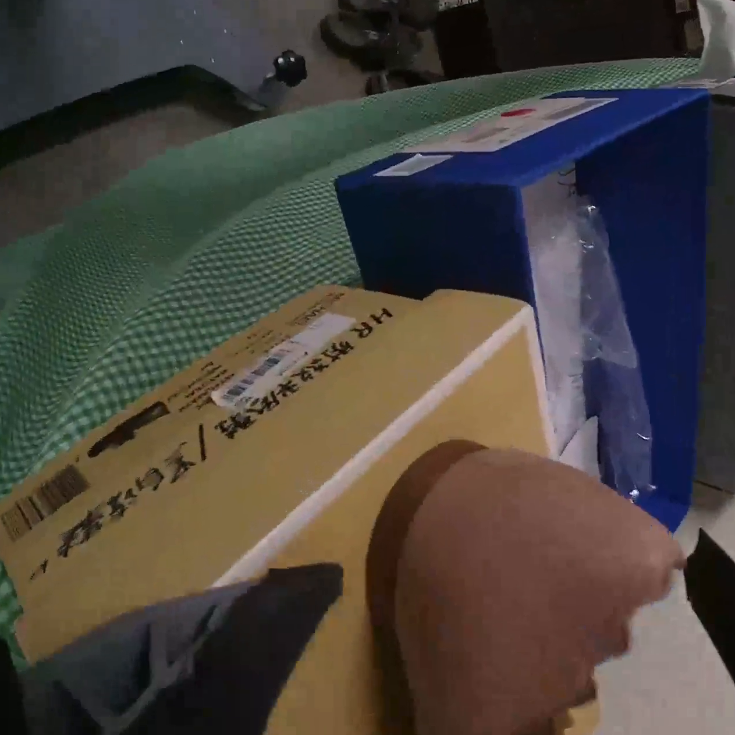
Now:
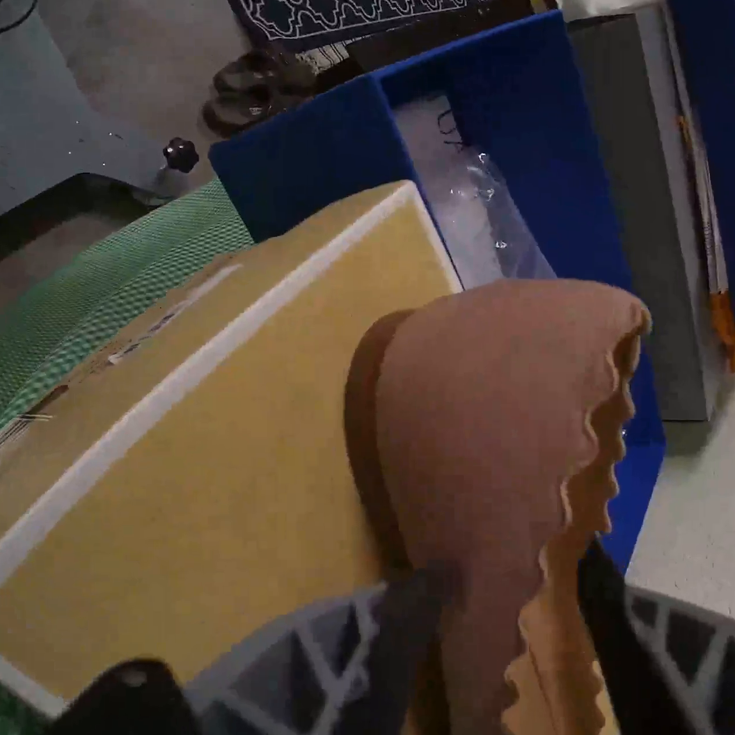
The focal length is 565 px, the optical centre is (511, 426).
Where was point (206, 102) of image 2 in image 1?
[326, 16]
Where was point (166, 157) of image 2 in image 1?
[274, 67]
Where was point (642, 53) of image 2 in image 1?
out of view
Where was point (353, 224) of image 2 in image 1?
[468, 356]
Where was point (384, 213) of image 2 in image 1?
[499, 343]
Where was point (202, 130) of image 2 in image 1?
[317, 45]
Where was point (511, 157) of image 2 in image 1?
[620, 217]
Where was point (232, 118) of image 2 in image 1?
[348, 38]
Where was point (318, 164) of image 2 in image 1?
[441, 238]
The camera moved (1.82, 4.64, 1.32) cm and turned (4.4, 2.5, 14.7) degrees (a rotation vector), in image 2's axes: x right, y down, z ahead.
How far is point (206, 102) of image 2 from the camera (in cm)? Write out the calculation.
Match in image 1: (326, 16)
Lens distortion: too large to triangulate
Estimated depth ≈ 106.2 cm
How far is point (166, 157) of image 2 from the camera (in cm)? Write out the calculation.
Match in image 1: (274, 67)
Lens distortion: too large to triangulate
Estimated depth ≈ 92.9 cm
